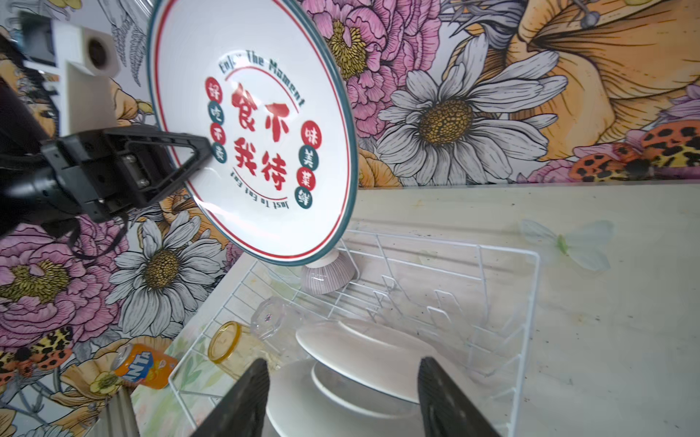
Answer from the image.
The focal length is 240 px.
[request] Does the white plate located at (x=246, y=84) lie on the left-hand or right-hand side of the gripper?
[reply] left
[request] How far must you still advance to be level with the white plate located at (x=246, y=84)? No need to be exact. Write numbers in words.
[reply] one hundred forty-two millimetres
